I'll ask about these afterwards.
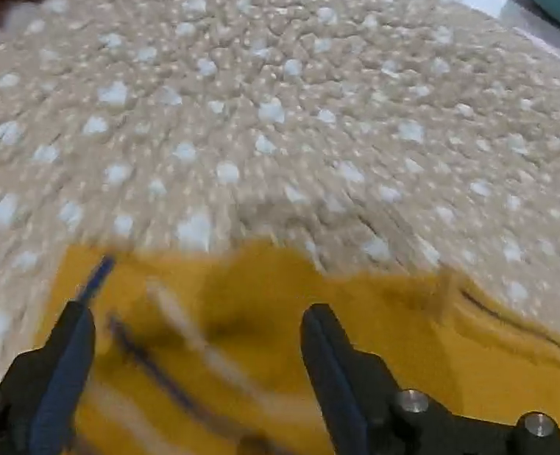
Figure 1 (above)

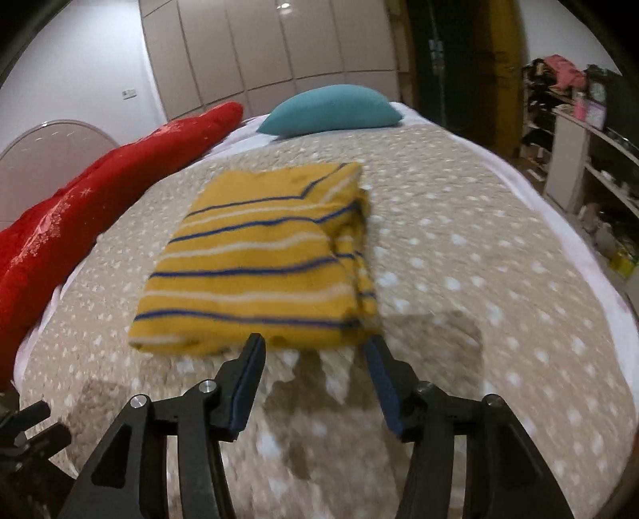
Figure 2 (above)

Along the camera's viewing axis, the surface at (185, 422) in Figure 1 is 14.3 cm out.
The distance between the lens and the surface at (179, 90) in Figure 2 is 150.1 cm.
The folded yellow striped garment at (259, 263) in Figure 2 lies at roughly 17.6 cm from the camera.
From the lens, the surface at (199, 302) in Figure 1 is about 17.2 cm away.
